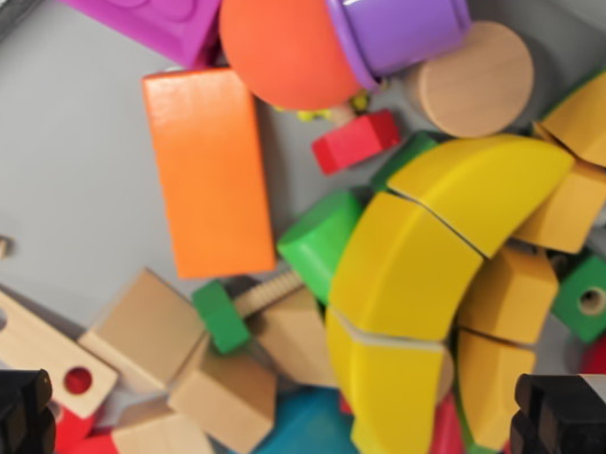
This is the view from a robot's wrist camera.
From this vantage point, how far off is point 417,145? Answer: about 9.9 in
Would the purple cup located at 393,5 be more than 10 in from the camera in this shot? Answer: no
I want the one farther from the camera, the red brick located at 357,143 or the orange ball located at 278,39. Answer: the red brick
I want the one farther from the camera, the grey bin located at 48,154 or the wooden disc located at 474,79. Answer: the grey bin
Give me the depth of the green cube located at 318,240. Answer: about 9.6 in
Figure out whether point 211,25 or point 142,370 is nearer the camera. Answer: point 211,25
